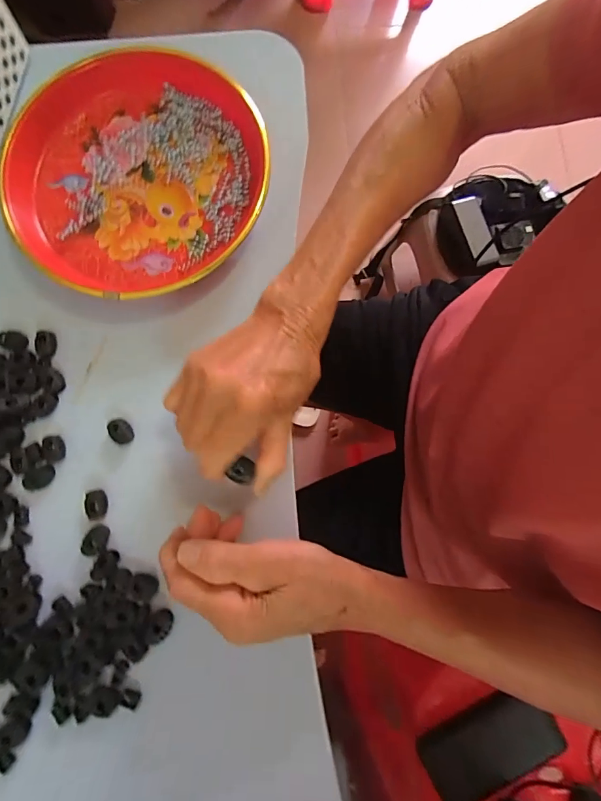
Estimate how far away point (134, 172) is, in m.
0.32
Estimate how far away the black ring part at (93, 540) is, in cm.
29.8
